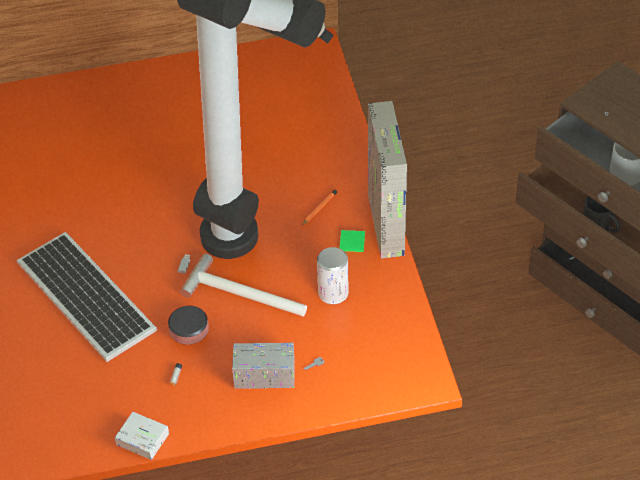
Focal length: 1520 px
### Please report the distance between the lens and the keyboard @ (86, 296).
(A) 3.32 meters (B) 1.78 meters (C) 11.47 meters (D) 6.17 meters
A

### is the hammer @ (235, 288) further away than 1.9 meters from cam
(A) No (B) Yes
B

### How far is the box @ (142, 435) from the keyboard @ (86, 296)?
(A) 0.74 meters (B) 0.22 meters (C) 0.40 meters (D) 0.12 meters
C

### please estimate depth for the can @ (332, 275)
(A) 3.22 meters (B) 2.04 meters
A

